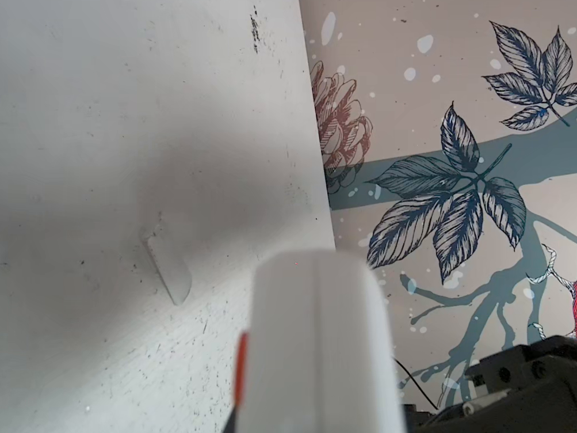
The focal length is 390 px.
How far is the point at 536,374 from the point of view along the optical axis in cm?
18.3

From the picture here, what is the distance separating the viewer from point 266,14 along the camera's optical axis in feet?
1.790

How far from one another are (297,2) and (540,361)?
725mm

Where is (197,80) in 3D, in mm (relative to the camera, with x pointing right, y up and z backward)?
(-82, 115, -342)

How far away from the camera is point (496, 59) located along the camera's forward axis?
69.6cm

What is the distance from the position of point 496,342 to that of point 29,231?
2.699 ft

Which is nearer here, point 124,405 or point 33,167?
point 33,167

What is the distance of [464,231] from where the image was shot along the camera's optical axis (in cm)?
76.3

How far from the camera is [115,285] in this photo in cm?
23.4

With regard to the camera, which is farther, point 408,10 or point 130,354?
point 408,10

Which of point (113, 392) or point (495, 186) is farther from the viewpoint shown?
point (495, 186)

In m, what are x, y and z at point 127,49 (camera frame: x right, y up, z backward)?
(-0.109, 0.107, -0.259)

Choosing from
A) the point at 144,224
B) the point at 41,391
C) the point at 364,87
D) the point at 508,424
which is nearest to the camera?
the point at 508,424

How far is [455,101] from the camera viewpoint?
0.732 metres

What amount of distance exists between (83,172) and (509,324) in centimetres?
79.8

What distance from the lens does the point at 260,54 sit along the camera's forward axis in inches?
19.99

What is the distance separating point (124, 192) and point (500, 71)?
717mm

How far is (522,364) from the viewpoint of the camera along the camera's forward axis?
192 millimetres

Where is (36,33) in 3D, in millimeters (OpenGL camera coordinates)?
(-129, 88, -195)

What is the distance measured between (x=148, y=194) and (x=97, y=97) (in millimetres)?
67

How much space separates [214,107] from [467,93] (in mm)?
561

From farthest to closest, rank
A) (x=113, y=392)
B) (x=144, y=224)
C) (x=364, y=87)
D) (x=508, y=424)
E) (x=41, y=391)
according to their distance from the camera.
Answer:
(x=364, y=87) > (x=144, y=224) > (x=113, y=392) > (x=41, y=391) > (x=508, y=424)

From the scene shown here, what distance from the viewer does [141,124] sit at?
26.7 centimetres
